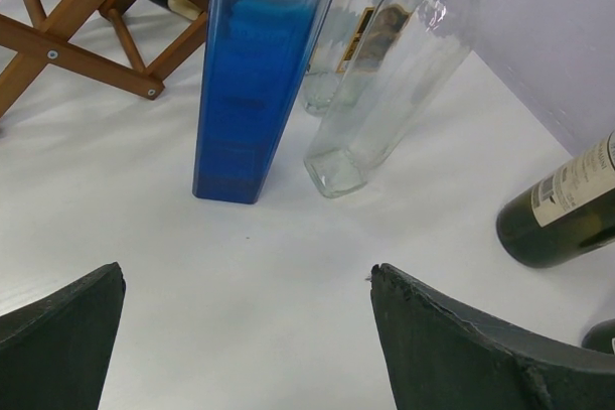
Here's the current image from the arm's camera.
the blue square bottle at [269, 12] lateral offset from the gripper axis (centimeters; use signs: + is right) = 1.1
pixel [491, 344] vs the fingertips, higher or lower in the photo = lower
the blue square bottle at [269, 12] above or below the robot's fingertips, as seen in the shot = above
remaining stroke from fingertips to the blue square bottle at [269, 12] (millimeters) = 137
